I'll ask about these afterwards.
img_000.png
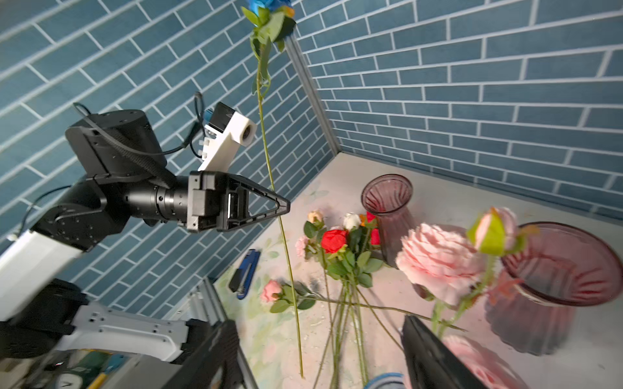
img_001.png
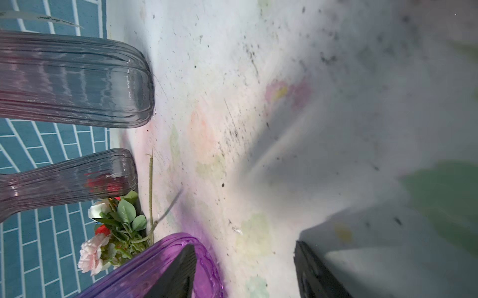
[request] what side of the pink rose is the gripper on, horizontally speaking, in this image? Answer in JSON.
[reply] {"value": "right"}
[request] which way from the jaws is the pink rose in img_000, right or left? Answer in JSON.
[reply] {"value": "right"}
